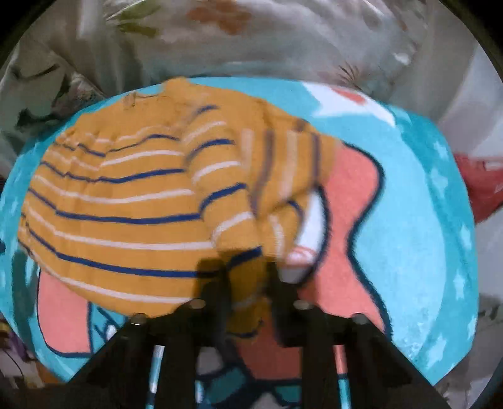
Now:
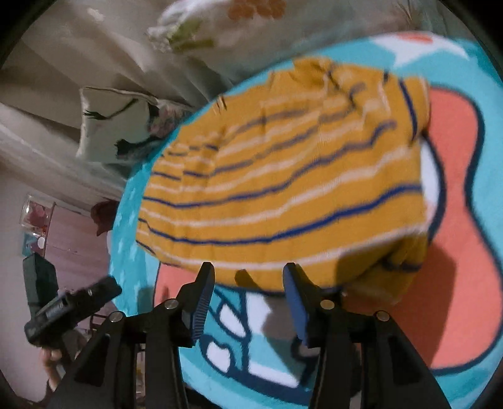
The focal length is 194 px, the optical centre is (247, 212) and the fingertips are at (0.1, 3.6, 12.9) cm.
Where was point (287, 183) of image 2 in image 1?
[167, 216]
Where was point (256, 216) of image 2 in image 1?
[132, 245]
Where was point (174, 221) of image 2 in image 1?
[53, 228]
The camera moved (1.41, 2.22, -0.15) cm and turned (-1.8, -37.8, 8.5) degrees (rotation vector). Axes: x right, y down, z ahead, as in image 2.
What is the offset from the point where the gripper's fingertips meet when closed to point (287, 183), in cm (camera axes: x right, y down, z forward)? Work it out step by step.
In image 1: (167, 216)
Lens distortion: too large to triangulate
Depth by eye ≈ 17.3 cm
Right of the camera = (x - centre x) * depth / focal length = (287 - 247) * 17.3 / 194 = 3.6 cm
Down from the camera = (y - centre y) * depth / focal length = (183 - 212) * 17.3 / 194 = -2.6 cm
Offset = (right, down, depth) - fingertips = (3.6, -2.6, 17.3) - (0.1, 3.6, 12.9) = (3.5, -6.2, 4.4) cm
Is that point where the fingertips would close? no
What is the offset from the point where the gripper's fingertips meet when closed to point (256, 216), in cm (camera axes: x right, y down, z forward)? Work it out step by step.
In image 1: (132, 245)
Lens distortion: too large to triangulate
Depth by eye ≈ 18.9 cm
Right of the camera = (x - centre x) * depth / focal length = (256 - 247) * 18.9 / 194 = 0.9 cm
Down from the camera = (y - centre y) * depth / focal length = (216 - 212) * 18.9 / 194 = 0.4 cm
Offset = (right, down, depth) - fingertips = (0.9, 0.4, 18.9) - (0.1, 3.6, 12.9) = (0.8, -3.2, 6.0) cm
Is that point where the fingertips would close? no
